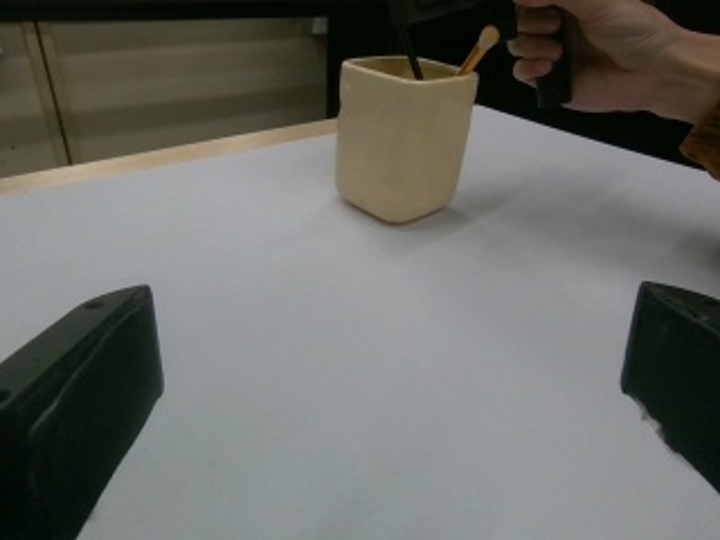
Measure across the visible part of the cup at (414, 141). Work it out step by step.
True size ≈ 9.6 cm
Opposite edges: (337, 131), (462, 148)
Size in pixels = √((462 - 337)² + (148 - 131)²) = 126 px
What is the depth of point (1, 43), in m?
1.158
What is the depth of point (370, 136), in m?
0.353
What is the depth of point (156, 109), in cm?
148.7
